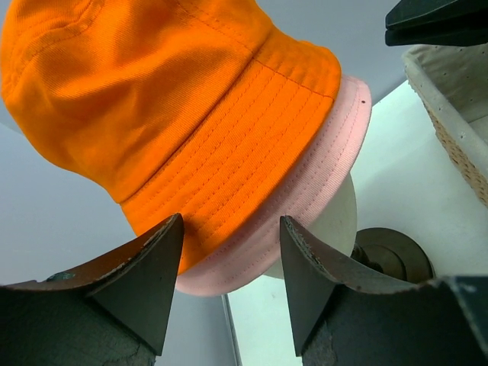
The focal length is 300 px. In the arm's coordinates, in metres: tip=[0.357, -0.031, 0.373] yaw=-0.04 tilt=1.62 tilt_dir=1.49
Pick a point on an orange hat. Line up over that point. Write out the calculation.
Orange hat: pixel (175, 113)
Going straight down, the gripper lands at: (232, 220)
Error right in the image ≈ 0.004 m
Error up in the image ≈ 0.033 m
Image right, in the arm's axes = (cos(yaw), sin(yaw)) = (cos(-0.04), sin(-0.04)) = (0.999, -0.040)
Image up, in the arm's axes = (-sin(yaw), cos(yaw)) = (0.040, 0.999)
Move = error right × image right + error up × image up = 0.004 × (0.999, -0.040) + 0.033 × (0.040, 0.999) = (0.005, 0.033) m
New position = tip + move = (0.357, -0.031) + (0.005, 0.033) = (0.362, 0.002) m
Distance to move = √(0.005² + 0.033²) = 0.033 m
Lined up before moving (within 0.02 m)? 0.033 ≥ 0.02, so no
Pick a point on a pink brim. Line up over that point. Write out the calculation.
Pink brim: pixel (305, 194)
Going straight down, the gripper lands at: (232, 220)
Error right in the image ≈ 0.036 m
Error up in the image ≈ 0.005 m
Image right, in the arm's axes = (cos(yaw), sin(yaw)) = (cos(-0.04), sin(-0.04)) = (0.999, -0.040)
Image up, in the arm's axes = (-sin(yaw), cos(yaw)) = (0.040, 0.999)
Move = error right × image right + error up × image up = 0.036 × (0.999, -0.040) + 0.005 × (0.040, 0.999) = (0.036, 0.004) m
New position = tip + move = (0.357, -0.031) + (0.036, 0.004) = (0.393, -0.027) m
Distance to move = √(0.036² + 0.004²) = 0.036 m
Lined up before moving (within 0.02 m)? 0.036 ≥ 0.02, so no
